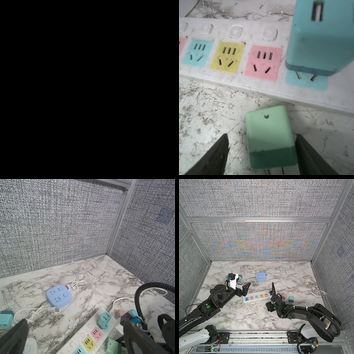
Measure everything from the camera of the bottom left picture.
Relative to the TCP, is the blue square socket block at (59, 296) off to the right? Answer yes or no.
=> No.
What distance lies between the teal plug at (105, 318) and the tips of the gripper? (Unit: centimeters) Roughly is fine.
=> 28 centimeters.
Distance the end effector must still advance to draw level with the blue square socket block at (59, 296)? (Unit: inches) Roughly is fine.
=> 11 inches.
